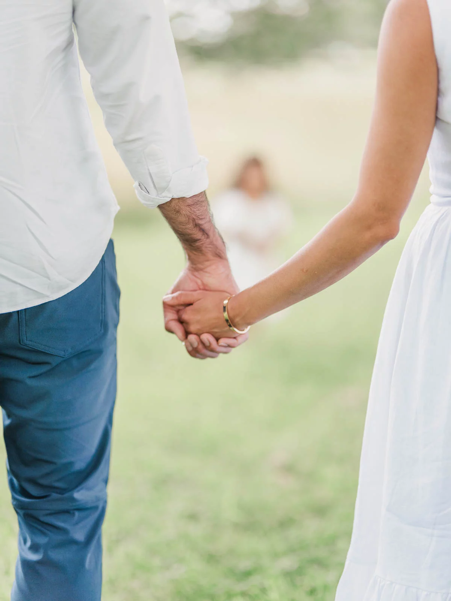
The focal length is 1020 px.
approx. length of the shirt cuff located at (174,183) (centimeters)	12
